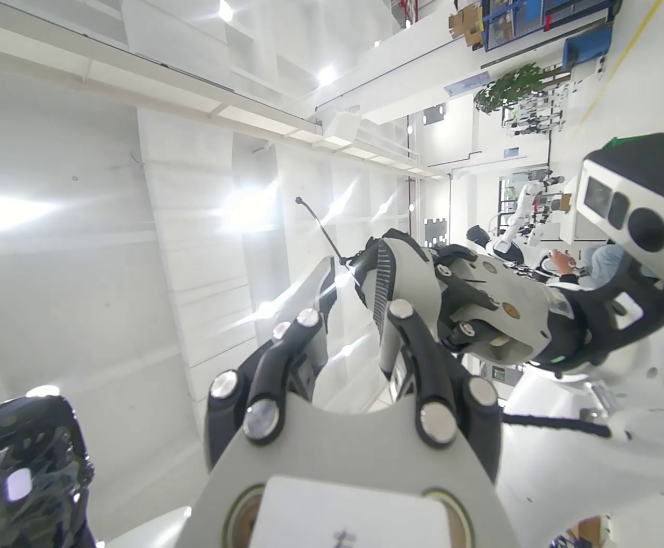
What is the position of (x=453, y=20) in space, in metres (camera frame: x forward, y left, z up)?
(3.550, -1.561, 3.621)

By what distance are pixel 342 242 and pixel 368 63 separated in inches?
159.07

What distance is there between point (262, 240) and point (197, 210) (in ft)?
4.745

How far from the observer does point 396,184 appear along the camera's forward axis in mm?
7625

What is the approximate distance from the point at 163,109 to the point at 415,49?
4564 millimetres

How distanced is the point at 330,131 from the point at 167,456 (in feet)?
23.544

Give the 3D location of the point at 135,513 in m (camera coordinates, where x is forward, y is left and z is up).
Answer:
(3.838, 3.650, -4.335)

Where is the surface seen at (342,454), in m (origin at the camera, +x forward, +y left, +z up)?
(0.054, 0.002, -0.047)

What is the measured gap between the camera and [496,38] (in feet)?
11.481

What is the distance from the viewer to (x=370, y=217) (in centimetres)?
697.0

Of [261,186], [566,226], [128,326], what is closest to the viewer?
[566,226]

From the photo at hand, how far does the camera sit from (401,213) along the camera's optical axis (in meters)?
7.938

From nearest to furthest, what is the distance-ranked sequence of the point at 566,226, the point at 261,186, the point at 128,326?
the point at 566,226
the point at 128,326
the point at 261,186

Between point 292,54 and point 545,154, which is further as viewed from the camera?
point 545,154

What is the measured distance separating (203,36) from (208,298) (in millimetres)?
4632

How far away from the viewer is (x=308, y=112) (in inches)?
215.45

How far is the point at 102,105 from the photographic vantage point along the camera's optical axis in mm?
3531

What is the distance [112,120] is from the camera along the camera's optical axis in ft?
11.904

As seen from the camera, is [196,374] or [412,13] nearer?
[196,374]

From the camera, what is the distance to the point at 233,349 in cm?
491.2

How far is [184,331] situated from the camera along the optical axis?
4.386 m

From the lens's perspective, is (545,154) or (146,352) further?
(545,154)

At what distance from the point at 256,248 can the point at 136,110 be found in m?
3.043
